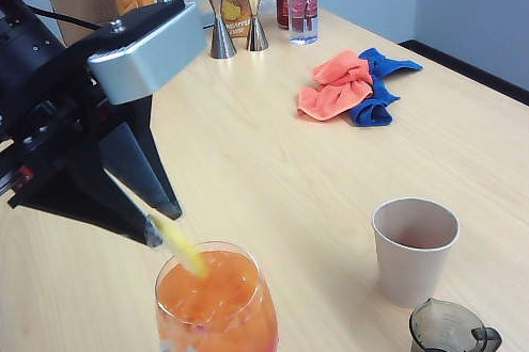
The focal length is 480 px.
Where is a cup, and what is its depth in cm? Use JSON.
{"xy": [416, 229], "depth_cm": 49.2}
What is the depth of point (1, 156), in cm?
24.6
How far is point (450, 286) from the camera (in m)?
0.51
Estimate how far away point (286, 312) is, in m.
0.51
